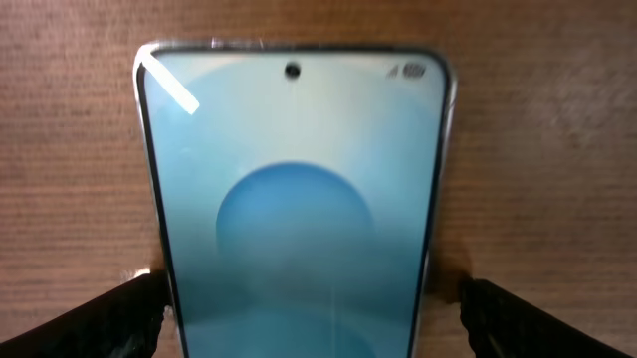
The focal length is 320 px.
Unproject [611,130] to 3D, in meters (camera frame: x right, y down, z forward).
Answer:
(0.078, -0.013, 0.085)

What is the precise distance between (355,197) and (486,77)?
0.145 ft

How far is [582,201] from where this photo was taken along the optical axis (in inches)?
3.61

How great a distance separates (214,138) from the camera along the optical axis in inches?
3.00

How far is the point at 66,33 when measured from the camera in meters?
0.075

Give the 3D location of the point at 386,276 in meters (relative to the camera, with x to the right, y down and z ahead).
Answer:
(0.019, 0.027, 0.089)

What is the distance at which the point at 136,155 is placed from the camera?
8.5 cm

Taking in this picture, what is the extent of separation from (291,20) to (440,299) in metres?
0.092

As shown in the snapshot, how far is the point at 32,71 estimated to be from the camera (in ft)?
0.255

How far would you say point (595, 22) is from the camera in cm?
7.6

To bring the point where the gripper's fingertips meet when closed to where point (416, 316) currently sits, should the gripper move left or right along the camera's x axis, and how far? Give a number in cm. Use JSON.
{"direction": "right", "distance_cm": 3.0}

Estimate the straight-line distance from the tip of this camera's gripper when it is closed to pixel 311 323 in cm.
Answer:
0.8

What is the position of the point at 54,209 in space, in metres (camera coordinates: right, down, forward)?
(-0.074, 0.008, 0.090)

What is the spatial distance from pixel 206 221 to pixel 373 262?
4.5cm

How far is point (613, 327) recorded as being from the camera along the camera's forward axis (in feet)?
0.352

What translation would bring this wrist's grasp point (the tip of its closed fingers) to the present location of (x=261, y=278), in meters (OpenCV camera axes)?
(-0.015, -0.006, -0.007)

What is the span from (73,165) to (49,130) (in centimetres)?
1.0

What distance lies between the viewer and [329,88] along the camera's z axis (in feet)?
0.238

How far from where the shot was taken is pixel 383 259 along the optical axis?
0.087 m

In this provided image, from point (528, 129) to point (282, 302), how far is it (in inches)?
3.21

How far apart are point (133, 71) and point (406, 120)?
0.066 m
